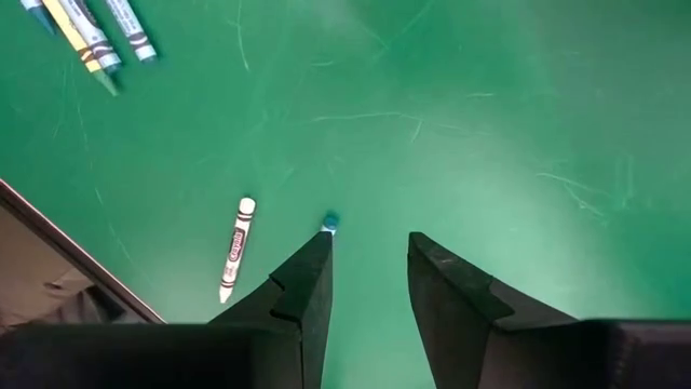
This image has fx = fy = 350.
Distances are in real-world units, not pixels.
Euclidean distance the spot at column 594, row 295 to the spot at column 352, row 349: 16 cm
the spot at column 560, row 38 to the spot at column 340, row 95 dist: 10 cm
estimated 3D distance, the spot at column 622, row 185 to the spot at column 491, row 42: 10 cm
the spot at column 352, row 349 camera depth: 26 cm
